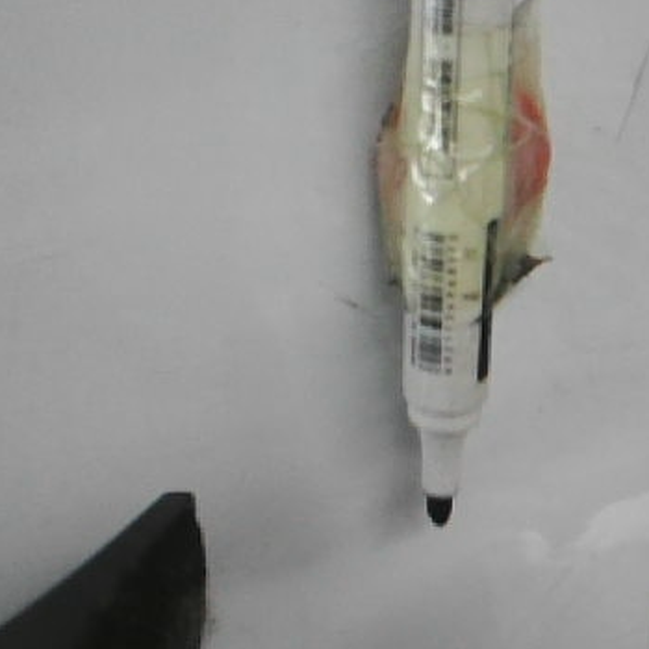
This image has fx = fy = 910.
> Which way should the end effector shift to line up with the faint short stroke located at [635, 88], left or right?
My answer: right.
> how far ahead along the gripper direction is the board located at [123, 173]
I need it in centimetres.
5.1 centimetres more.
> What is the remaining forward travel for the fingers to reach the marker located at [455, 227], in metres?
About 0.036 metres.
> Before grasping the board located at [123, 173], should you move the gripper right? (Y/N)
N.
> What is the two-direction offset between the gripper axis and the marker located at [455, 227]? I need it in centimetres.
To center the marker located at [455, 227] on the tool axis, the gripper moves 0.3 centimetres to the right and 3.4 centimetres up.
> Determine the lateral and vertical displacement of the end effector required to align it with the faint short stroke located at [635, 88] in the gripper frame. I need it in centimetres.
Go 3.6 centimetres to the right and 5.0 centimetres up.
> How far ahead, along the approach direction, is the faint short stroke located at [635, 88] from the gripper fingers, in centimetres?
6.8 centimetres more.
